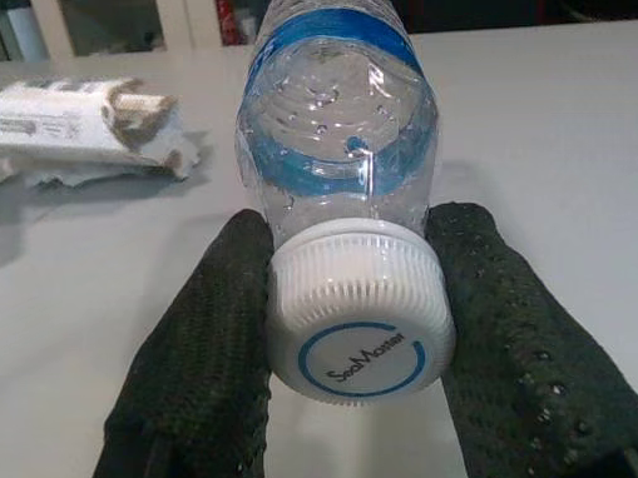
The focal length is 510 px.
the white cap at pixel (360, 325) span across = 2.6 cm
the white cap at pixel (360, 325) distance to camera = 7.0 cm
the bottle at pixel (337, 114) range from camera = 10.4 cm
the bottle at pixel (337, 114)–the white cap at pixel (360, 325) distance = 4.9 cm
